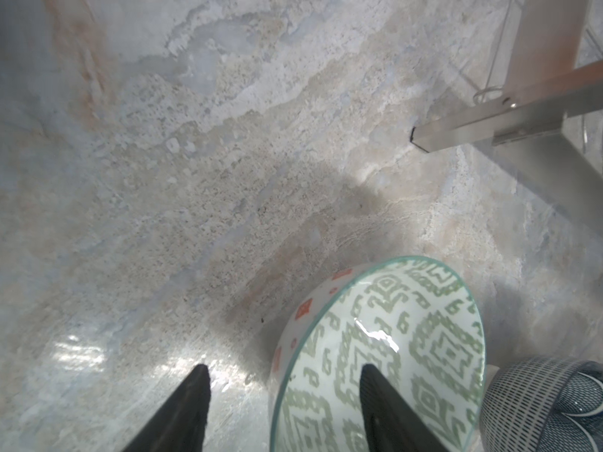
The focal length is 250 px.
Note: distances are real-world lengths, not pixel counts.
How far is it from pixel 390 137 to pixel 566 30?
8.8cm

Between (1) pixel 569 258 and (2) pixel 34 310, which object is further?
(1) pixel 569 258

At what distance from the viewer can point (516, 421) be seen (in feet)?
0.64

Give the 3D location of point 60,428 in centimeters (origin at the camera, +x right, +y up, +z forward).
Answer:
(-10.5, -8.2, 10.2)

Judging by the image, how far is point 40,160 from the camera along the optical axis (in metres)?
0.10

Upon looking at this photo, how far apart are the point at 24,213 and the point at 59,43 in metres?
0.07

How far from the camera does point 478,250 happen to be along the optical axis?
0.732 feet

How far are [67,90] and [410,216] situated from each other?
19.9cm

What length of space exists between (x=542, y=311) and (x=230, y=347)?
324 mm

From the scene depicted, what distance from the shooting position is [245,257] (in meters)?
0.14

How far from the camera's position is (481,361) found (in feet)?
0.46

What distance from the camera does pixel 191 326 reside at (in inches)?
4.89

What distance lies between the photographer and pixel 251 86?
5.19 inches

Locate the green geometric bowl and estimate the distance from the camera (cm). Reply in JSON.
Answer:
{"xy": [401, 344], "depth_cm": 15.3}

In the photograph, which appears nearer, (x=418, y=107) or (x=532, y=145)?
(x=532, y=145)

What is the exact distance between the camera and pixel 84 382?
0.345ft

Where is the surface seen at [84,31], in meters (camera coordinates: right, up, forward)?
(-0.089, 0.075, 0.101)

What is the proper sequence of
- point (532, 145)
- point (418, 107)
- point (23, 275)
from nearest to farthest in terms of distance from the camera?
point (23, 275) < point (532, 145) < point (418, 107)
